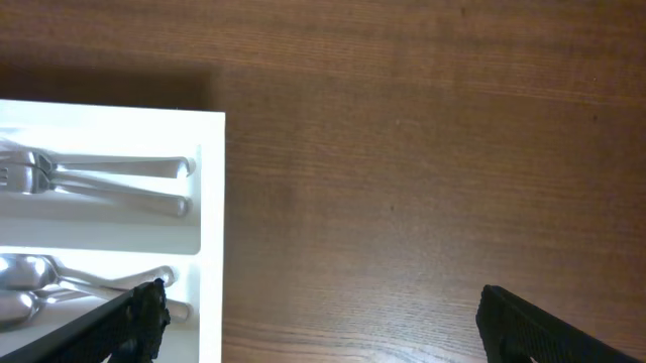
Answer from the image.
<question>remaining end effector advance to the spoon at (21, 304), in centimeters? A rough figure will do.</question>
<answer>Looks like 15 cm.</answer>
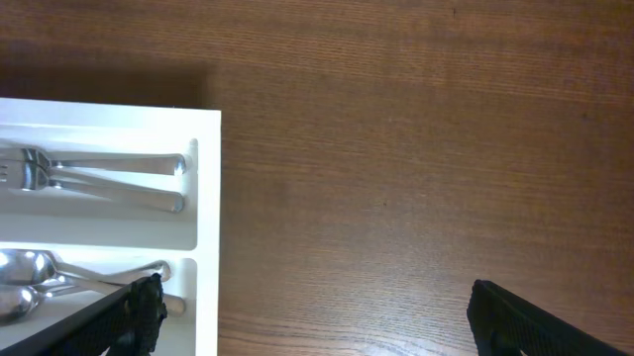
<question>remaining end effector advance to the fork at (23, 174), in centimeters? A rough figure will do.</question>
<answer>Looks like 20 cm.</answer>
